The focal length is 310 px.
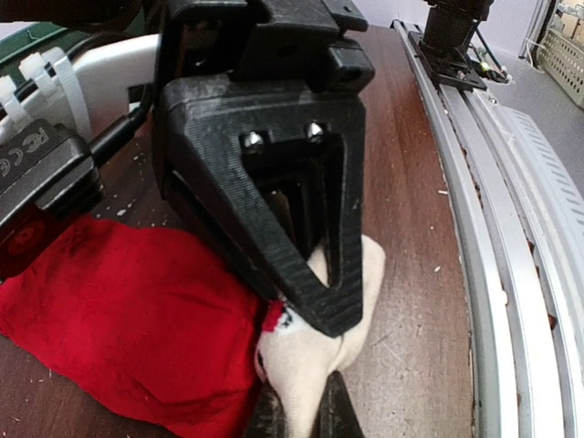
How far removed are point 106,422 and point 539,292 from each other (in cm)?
21.3

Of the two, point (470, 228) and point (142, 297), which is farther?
point (470, 228)

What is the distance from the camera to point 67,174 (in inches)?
2.56

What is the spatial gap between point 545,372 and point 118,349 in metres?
0.187

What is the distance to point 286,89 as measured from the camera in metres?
0.086

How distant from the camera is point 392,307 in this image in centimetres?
12.6

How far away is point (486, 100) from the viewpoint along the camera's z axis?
0.264 m

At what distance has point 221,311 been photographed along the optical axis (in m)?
0.110

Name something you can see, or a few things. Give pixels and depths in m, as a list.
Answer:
- red sock (138, 320): 0.107 m

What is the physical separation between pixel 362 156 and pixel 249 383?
8.6 centimetres

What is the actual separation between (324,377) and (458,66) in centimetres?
36.4

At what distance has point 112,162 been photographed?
180 millimetres

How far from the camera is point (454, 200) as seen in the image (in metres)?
0.172

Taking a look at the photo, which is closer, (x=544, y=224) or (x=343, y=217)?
(x=343, y=217)

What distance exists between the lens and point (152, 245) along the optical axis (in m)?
0.127

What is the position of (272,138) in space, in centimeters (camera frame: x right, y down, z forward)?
(-0.8, -2.5, 8.2)

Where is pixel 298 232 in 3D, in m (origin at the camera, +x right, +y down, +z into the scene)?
(-0.001, 0.002, 0.123)

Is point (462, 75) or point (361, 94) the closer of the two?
point (361, 94)
